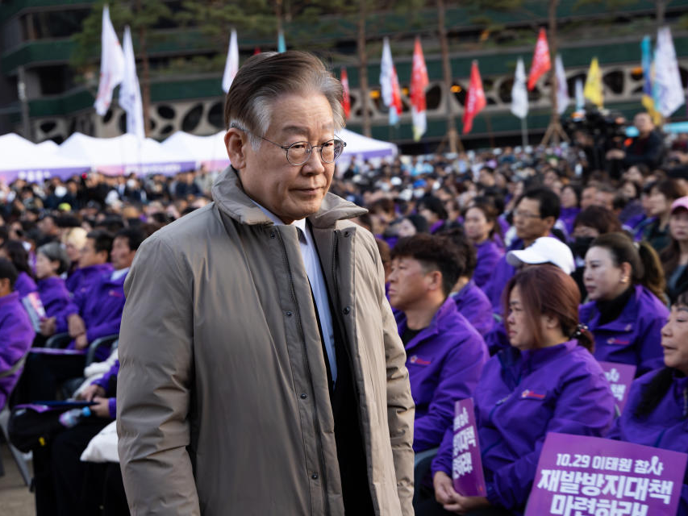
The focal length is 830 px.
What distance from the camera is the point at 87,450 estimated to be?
3596 millimetres

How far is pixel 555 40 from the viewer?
35.6 metres

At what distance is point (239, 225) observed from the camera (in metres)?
1.81

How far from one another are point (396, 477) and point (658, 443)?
120 centimetres

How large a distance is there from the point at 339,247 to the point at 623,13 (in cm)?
4320

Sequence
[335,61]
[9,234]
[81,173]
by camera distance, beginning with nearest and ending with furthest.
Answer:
[9,234], [81,173], [335,61]

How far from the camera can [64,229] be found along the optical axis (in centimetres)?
858

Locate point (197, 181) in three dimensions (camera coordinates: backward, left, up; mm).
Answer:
(-24445, 4307, 2261)

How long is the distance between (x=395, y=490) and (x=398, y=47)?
3843 centimetres

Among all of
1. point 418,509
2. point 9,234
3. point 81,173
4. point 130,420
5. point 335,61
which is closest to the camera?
point 130,420

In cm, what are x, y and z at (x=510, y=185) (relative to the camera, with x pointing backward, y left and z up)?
(-1450, -293, 127)

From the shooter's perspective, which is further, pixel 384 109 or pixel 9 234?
pixel 384 109

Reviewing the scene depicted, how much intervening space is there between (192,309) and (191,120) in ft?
139

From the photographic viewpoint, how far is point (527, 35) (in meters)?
40.1

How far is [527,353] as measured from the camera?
316 cm

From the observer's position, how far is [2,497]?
16.6ft

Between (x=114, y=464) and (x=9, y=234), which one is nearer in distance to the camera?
(x=114, y=464)

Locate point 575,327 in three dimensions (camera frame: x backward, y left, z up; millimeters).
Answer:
(-3175, -890, -268)

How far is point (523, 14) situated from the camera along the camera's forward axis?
41.7 meters

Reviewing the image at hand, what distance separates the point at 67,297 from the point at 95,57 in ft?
109

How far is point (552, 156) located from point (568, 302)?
22279 millimetres

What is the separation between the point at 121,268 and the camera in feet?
18.0

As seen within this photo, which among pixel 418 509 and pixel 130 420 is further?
pixel 418 509
